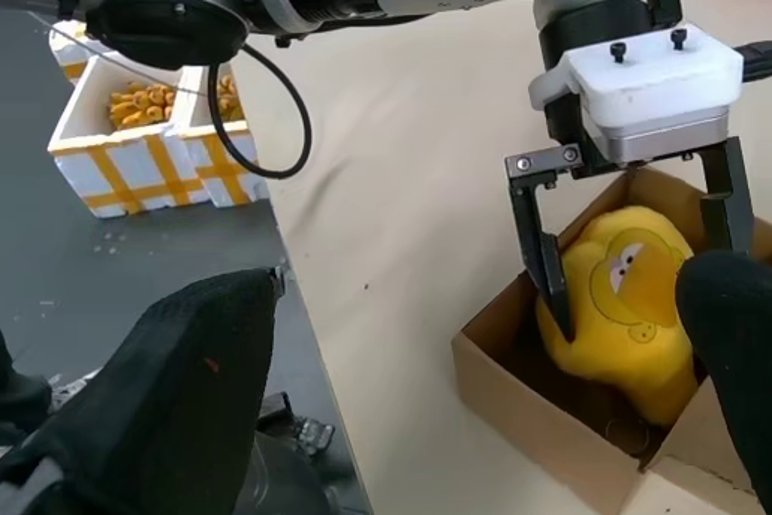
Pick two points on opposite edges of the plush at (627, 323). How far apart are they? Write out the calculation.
True span ≈ 7.7 cm
Edges: (594, 379), (681, 235)
Span in pixels = sqrt((681 - 594)^2 + (379 - 235)^2) = 168 px
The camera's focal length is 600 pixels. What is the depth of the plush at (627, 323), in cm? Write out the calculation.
Depth = focal length * true span / span in pixels = 600 * 7.7 / 168 = 27.5 cm
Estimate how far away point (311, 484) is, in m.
0.601
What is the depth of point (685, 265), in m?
0.100
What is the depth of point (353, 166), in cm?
42.0
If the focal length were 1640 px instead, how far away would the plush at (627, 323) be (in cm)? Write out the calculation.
Depth = focal length * true span / span in pixels = 1640 * 7.7 / 168 = 75.2 cm
